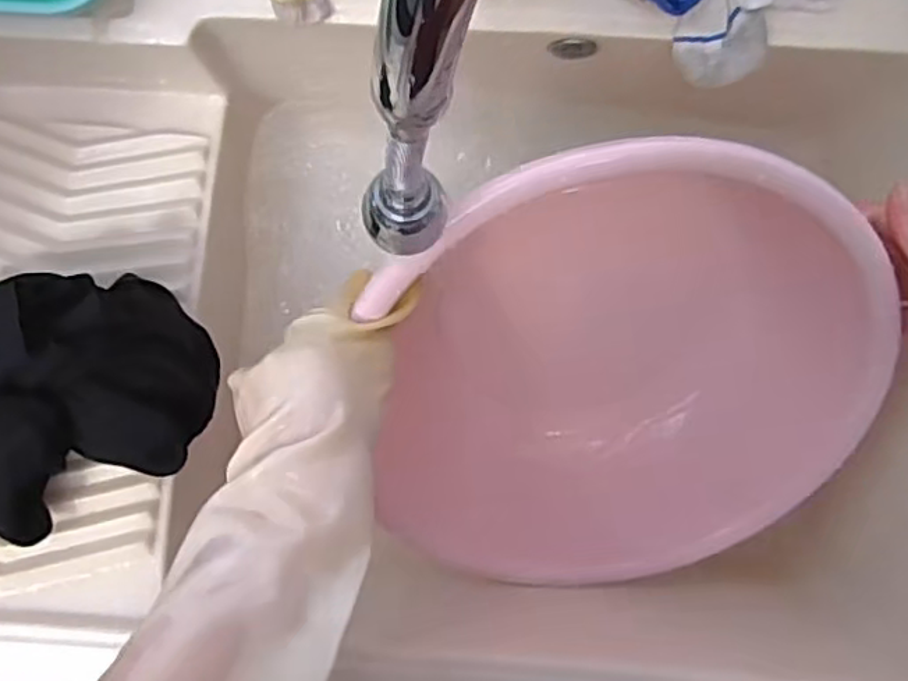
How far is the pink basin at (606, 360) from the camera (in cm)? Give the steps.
Edge pixels: (395, 354), (900, 354)
Actual size ≈ 32.3 cm
Size in pixels = 900 − 395 = 505 px
Focal length ≈ 820 px
Depth = focal length × actual size ÷ size in pixels = 820 × 32.3 ÷ 505 = 52.4 cm
